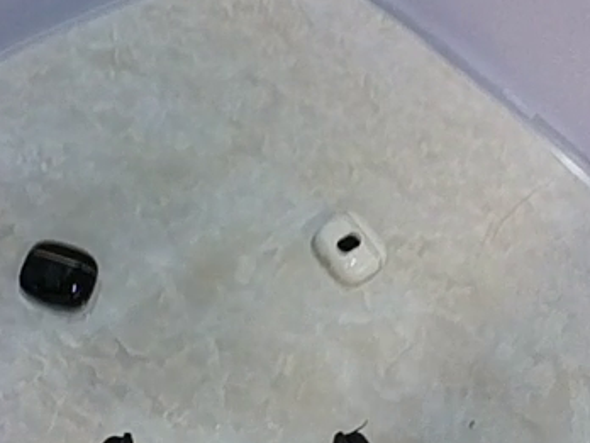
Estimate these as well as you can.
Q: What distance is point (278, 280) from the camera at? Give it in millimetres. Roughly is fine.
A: approx. 428 mm
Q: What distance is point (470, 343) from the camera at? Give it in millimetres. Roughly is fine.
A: approx. 429 mm
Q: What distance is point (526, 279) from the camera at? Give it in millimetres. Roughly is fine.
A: approx. 469 mm
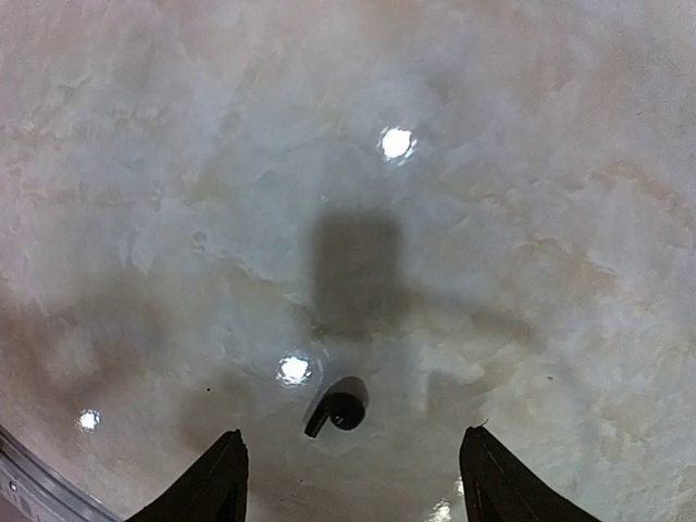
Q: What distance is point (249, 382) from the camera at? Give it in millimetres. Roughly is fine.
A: approx. 157 mm
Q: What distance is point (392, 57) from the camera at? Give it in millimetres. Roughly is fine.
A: approx. 131 mm
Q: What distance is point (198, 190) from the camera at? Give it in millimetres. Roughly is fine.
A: approx. 145 mm
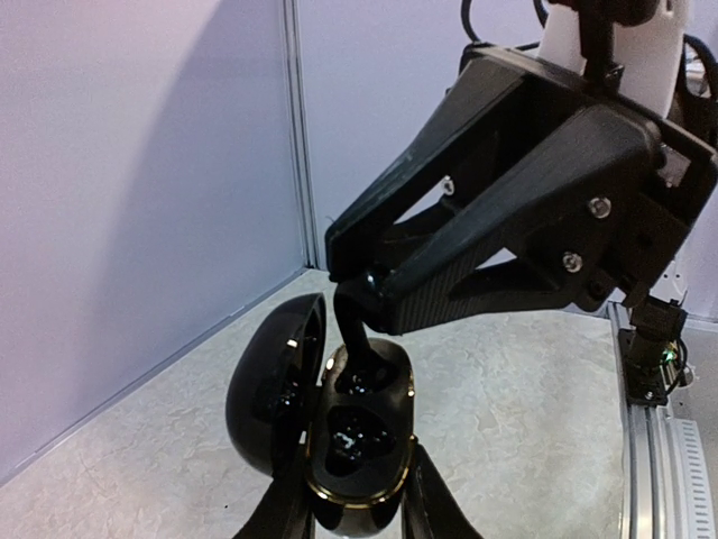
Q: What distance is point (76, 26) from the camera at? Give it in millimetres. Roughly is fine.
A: approx. 380 mm
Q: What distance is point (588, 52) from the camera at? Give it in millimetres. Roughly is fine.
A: approx. 92 mm
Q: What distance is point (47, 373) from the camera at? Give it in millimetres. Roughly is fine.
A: approx. 428 mm
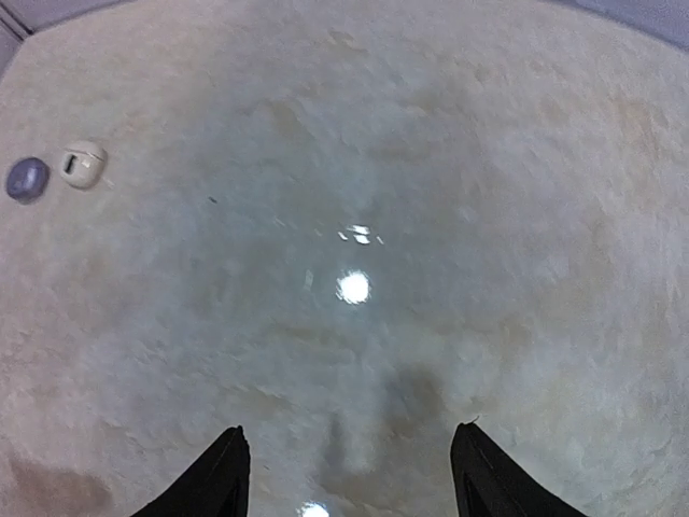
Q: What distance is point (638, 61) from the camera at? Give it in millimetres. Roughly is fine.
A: approx. 275 mm
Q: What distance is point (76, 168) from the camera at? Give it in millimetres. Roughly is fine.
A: approx. 273 mm
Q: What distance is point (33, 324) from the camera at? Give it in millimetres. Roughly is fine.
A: approx. 267 mm
